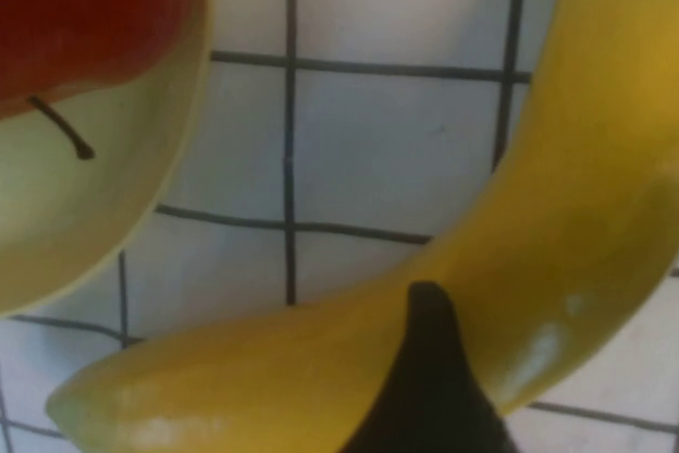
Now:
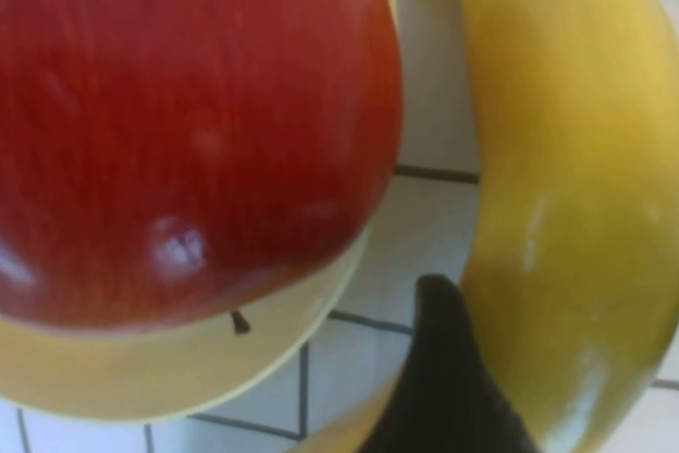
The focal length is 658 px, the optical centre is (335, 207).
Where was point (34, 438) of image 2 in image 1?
out of view
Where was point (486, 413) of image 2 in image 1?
on the gripper
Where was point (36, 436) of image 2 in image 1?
out of view
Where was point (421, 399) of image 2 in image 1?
on the gripper
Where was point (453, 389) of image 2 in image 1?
on the gripper
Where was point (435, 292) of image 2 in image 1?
on the gripper
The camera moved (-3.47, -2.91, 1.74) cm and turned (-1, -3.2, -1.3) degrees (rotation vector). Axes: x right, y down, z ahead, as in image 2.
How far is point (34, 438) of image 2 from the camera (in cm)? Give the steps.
In image 1: out of view, so can't triangulate
Estimated depth ≈ 25.3 cm
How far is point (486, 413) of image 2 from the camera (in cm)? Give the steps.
In image 1: it moves with the camera, so can't triangulate
Estimated depth ≈ 7.2 cm
